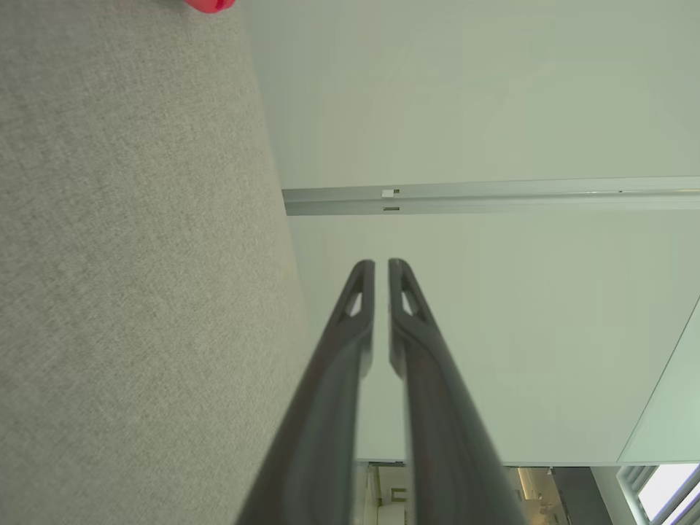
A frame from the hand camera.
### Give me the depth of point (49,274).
I'd estimate 14.6 centimetres.

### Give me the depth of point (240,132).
I'd estimate 30.5 centimetres.

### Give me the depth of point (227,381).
I'd estimate 28.1 centimetres.

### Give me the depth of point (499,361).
I'd estimate 101.4 centimetres.

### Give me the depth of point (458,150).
I'd estimate 67.3 centimetres.

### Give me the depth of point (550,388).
I'd estimate 106.8 centimetres.

